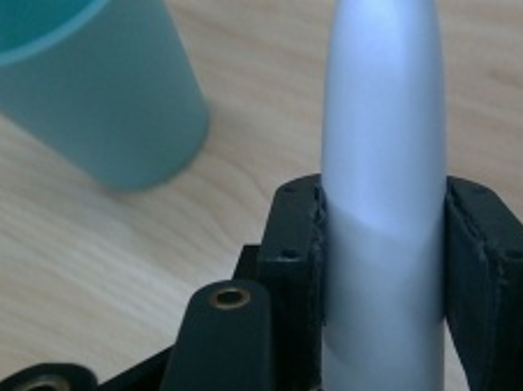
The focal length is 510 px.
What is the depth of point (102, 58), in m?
0.180
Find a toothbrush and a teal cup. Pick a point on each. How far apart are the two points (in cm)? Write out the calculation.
Toothbrush: pixel (382, 156), depth ≈ 9.1 cm
Teal cup: pixel (35, 19), depth ≈ 22.7 cm
Gap in the image plane ≈ 16.1 cm
Depth gap = 22.7 − 9.1 = 13.6 cm
Straight-line distance = √(gap in the image plane² + depth gap²) = √(16.1² + 13.6²) = 21.1 cm
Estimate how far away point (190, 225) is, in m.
0.236
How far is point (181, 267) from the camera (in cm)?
22.6
